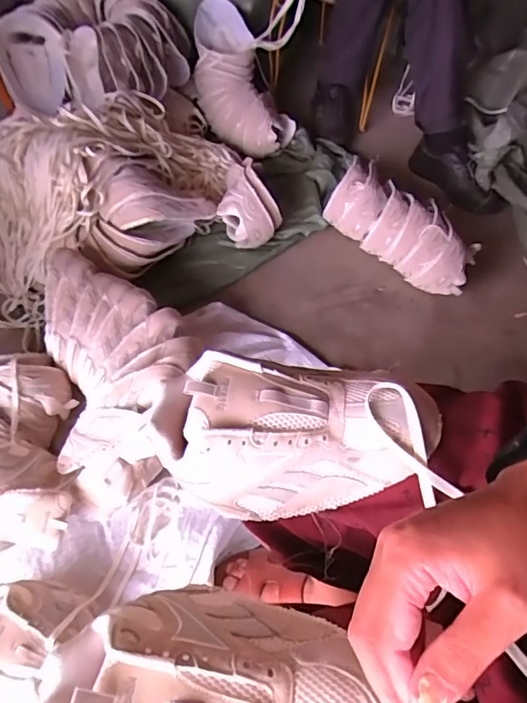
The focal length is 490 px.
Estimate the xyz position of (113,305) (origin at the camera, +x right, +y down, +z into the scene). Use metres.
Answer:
(-0.276, -0.085, 0.905)

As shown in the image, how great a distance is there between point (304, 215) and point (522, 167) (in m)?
0.541

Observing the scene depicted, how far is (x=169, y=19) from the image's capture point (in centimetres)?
133.1

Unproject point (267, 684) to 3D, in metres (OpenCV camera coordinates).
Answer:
(0.003, 0.203, 0.296)

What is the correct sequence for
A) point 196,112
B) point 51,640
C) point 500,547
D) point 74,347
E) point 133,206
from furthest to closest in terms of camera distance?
point 196,112
point 133,206
point 74,347
point 51,640
point 500,547

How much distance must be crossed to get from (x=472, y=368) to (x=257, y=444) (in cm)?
79.0

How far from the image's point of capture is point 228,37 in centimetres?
147.6

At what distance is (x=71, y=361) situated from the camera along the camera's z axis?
889 mm

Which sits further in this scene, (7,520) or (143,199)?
(143,199)

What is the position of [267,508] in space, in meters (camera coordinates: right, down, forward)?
(0.004, 0.132, 0.409)

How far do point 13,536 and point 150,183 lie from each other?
72.1 centimetres

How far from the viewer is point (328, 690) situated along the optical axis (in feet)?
0.956

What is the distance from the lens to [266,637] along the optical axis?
0.328 m

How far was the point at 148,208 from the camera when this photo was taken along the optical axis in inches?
40.28

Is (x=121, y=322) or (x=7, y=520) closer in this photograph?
(x=7, y=520)

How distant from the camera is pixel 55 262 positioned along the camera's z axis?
911mm

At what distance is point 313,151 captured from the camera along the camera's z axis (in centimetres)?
140.1

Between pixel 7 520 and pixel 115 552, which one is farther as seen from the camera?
pixel 115 552

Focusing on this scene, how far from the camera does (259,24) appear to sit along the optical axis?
1.477 m

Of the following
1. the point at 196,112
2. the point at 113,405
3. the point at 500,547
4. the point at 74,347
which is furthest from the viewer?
the point at 196,112

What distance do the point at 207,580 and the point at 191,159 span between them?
3.259ft

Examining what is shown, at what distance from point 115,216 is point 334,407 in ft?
2.575

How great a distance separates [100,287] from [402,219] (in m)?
0.661
